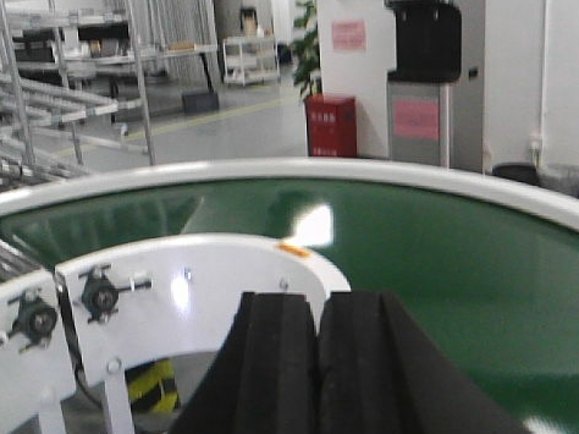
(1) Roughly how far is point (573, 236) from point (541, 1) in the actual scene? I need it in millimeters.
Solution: 2280 mm
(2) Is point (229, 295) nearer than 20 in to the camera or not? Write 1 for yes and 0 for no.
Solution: 0
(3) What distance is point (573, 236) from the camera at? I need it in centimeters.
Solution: 109.3 cm
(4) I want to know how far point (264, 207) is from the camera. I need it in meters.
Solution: 1.383 m
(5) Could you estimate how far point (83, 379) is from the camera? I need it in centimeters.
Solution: 111.9 cm
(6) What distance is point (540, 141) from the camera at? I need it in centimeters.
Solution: 315.1 cm
